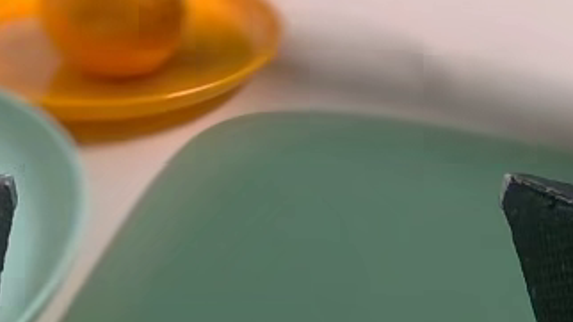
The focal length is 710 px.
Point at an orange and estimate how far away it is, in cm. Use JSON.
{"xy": [111, 0], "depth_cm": 31.8}
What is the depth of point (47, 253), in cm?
23.1
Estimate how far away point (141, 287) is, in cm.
22.9
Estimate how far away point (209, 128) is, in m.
0.317
